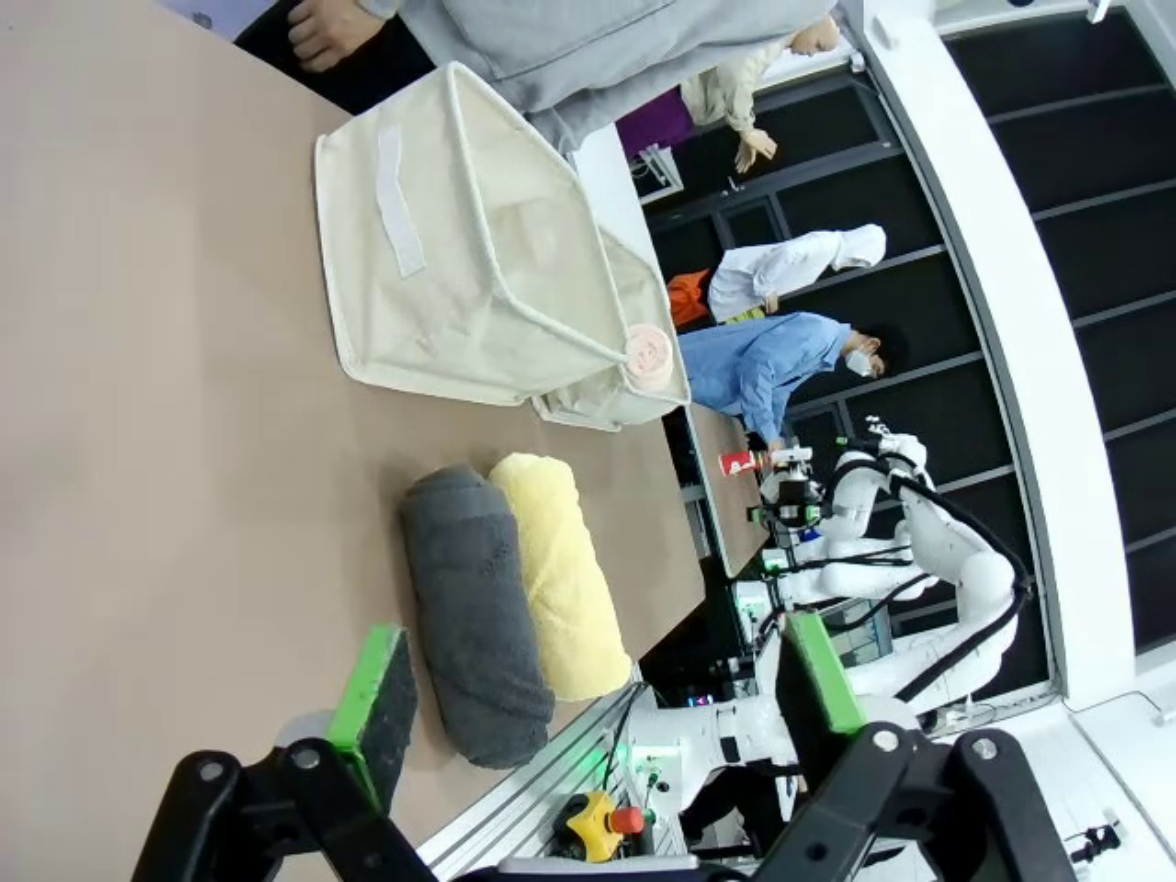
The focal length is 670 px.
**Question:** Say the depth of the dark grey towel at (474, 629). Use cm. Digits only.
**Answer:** 42.5

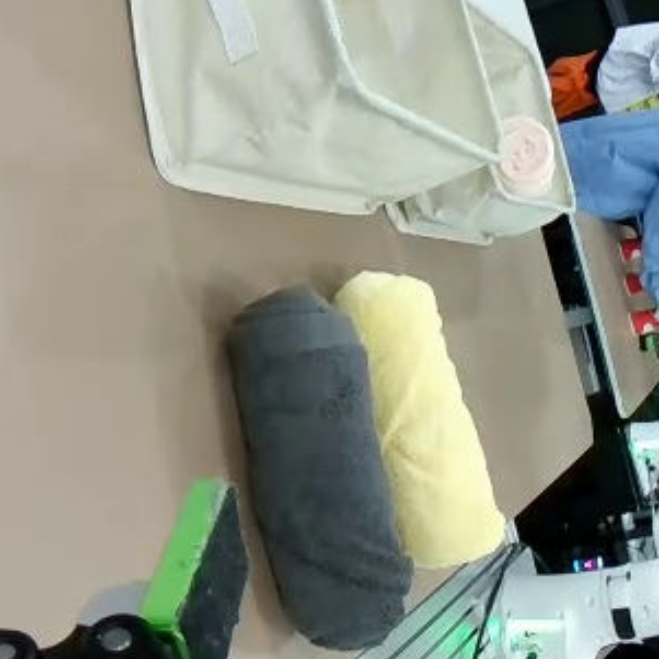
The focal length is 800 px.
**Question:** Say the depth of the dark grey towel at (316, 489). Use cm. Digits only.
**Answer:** 42.4

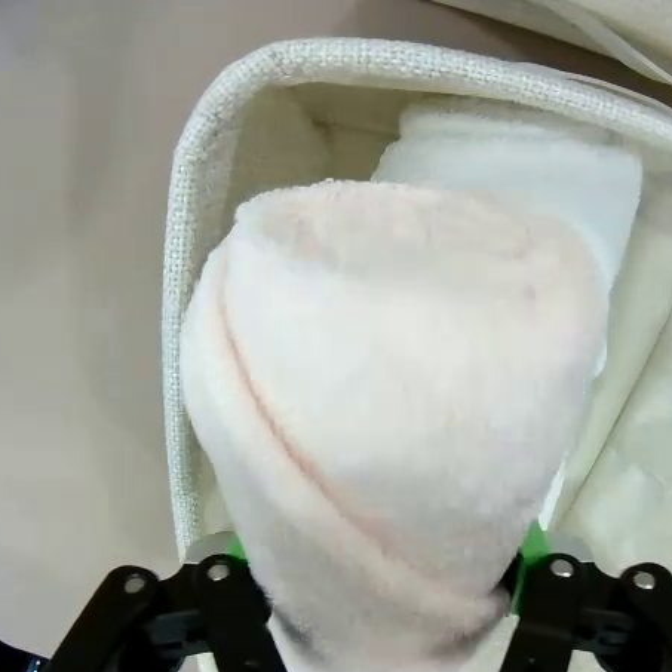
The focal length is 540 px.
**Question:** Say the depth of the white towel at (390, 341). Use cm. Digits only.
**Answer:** 8.5

